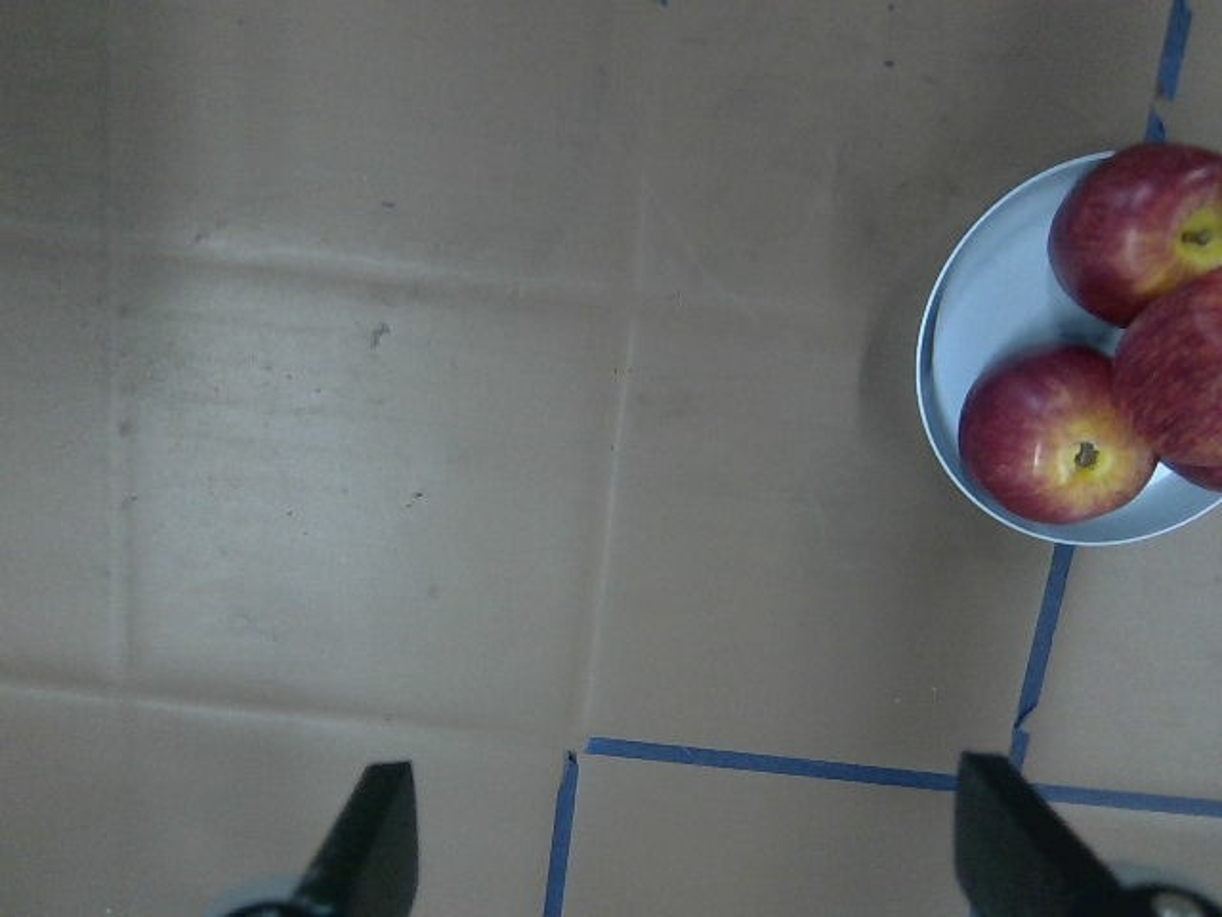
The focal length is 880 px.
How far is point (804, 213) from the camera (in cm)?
41.3
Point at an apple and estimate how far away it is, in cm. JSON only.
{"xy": [1051, 447], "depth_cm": 36.6}
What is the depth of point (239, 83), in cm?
40.4
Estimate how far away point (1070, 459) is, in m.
0.366
